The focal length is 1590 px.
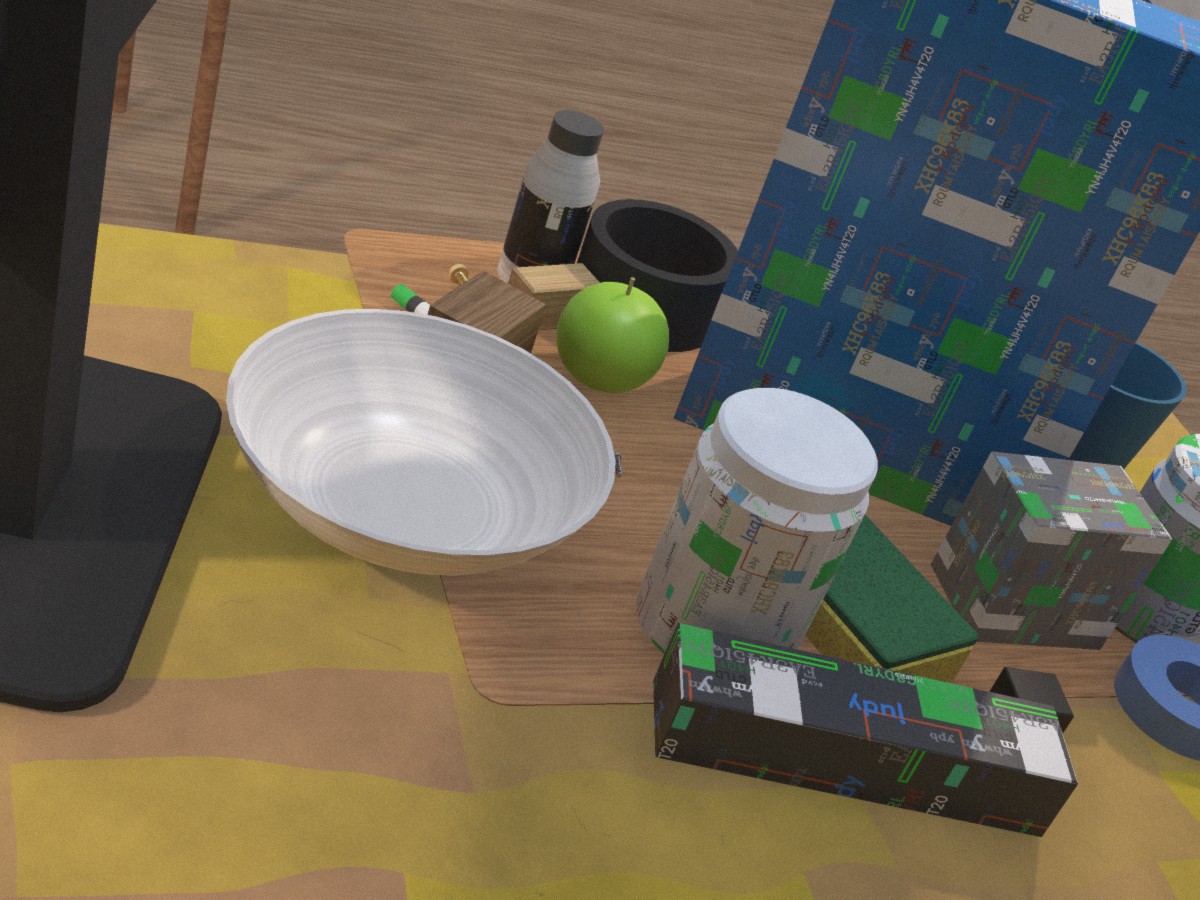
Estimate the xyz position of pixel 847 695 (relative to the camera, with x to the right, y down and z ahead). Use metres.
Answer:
(0.107, 0.106, 0.688)

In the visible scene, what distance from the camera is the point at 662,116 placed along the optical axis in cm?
319.6

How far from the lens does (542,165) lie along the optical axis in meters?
0.913

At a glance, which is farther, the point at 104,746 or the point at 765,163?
the point at 765,163

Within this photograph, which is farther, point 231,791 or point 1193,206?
point 1193,206

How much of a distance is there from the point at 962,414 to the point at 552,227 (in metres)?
0.259

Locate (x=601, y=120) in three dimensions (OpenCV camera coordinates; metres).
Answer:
(0.003, -0.641, 3.097)

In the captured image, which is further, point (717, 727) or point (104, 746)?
point (717, 727)

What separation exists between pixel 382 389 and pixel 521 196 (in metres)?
0.184

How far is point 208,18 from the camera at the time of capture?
2148 mm

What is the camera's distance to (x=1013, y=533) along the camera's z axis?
77.8 centimetres

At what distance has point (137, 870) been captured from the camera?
22.22 inches

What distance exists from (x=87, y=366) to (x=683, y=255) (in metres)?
0.386

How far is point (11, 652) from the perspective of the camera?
2.012 feet

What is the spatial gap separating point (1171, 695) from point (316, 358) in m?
0.453

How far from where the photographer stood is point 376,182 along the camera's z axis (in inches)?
104.19

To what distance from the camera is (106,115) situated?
0.601 m
